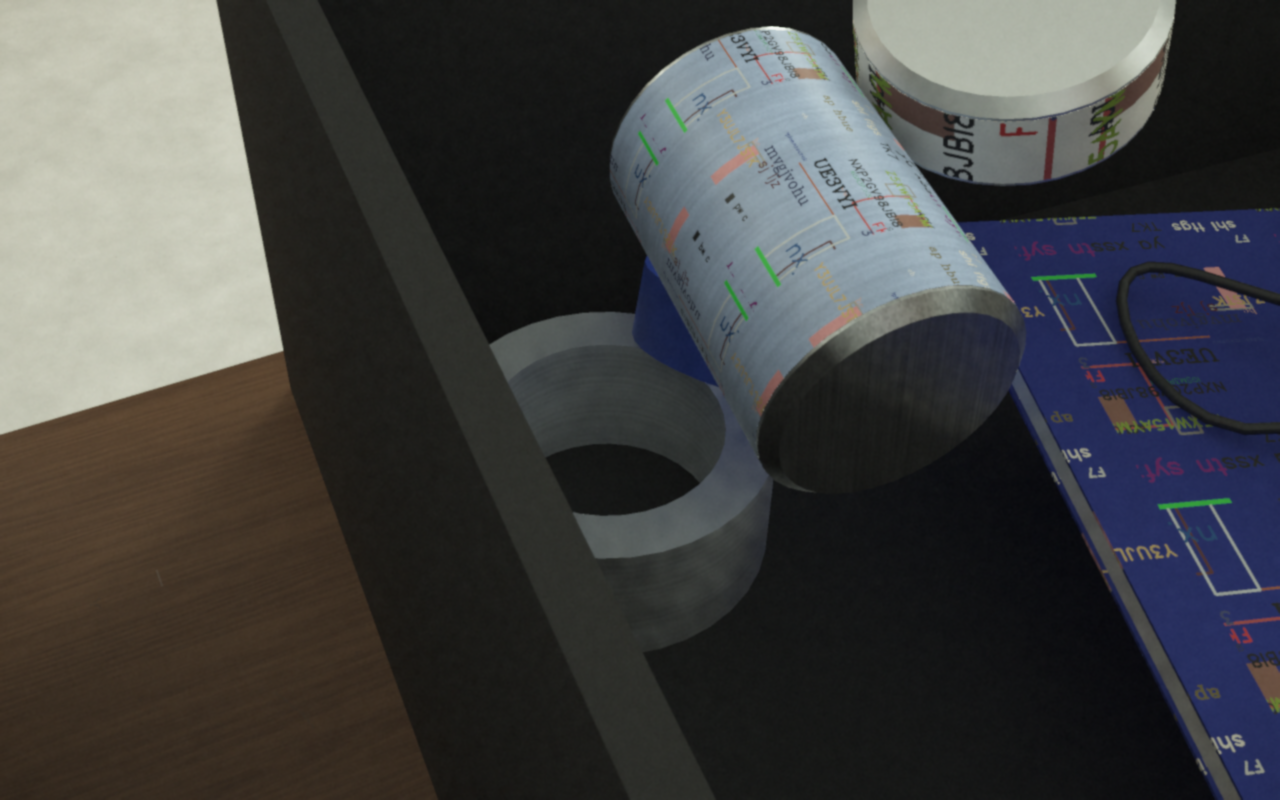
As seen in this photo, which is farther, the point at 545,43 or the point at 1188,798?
the point at 545,43

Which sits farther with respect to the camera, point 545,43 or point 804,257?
point 545,43

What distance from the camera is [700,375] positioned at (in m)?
0.472

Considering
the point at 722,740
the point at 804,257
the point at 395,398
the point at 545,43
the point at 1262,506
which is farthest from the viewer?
the point at 545,43

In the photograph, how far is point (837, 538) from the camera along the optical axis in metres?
0.535

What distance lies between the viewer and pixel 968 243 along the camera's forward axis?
392 mm

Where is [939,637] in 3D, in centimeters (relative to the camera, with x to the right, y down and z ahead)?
(9.6, 7.6, 50.6)

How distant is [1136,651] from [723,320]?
20.4cm

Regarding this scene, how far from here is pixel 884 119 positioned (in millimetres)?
436

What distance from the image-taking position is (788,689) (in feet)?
1.610

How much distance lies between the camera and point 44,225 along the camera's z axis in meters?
2.037

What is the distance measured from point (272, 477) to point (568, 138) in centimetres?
15.7

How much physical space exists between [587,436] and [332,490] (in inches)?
3.60

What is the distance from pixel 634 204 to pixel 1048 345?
5.48 inches

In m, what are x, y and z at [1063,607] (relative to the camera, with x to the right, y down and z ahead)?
(0.138, 0.068, 0.516)

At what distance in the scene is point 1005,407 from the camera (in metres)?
0.581

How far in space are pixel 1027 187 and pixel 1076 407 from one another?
214 millimetres

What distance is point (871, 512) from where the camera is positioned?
54.3cm

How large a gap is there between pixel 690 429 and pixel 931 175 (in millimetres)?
163

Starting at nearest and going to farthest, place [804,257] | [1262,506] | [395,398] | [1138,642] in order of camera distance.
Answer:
1. [395,398]
2. [804,257]
3. [1138,642]
4. [1262,506]

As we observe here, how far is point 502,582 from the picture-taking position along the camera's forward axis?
0.876 feet

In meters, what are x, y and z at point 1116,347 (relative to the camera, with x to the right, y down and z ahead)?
(0.145, -0.016, 0.481)
